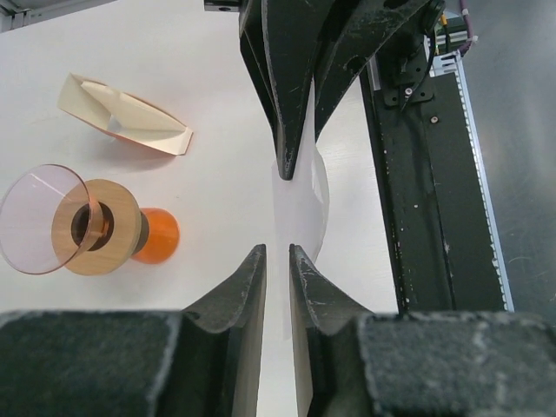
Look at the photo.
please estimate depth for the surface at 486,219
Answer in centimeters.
I'd estimate 45.2 centimeters.
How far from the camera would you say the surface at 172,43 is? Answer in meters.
Approximately 0.608 meters.
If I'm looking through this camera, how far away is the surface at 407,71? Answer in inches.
Roughly 19.6 inches from the viewpoint.
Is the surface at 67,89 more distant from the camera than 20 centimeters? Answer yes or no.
Yes
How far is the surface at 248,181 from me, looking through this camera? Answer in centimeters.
Roughly 53.3 centimeters from the viewpoint.
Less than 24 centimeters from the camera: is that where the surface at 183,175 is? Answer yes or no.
No
